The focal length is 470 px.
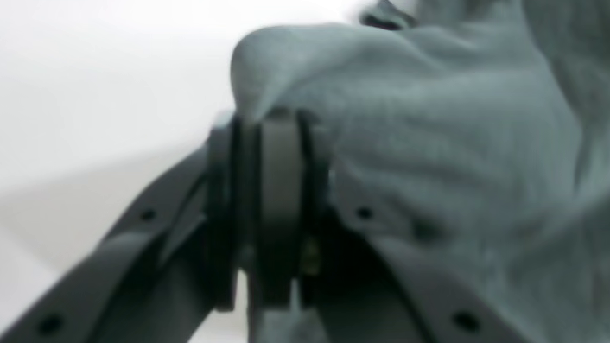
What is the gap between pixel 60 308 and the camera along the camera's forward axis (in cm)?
6.2

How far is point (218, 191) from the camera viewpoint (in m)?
0.094

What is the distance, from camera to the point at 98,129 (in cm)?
28.3

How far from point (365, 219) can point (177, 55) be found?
24.4 cm

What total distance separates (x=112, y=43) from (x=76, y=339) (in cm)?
27.7

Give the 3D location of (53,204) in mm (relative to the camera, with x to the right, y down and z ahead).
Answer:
(-152, 20, 271)

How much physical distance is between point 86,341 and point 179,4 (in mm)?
284

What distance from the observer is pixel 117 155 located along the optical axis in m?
0.281

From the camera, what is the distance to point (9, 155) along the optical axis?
0.274 meters

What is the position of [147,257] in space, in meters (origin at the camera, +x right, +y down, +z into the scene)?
(-0.026, 0.014, 0.074)

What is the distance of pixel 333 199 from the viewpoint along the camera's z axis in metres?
0.093

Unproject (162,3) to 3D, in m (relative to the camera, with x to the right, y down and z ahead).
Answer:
(-0.095, -0.111, 0.302)

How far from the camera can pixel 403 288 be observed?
71mm

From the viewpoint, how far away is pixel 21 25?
0.291 meters

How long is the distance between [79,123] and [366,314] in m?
0.258

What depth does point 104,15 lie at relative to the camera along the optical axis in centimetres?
29.8
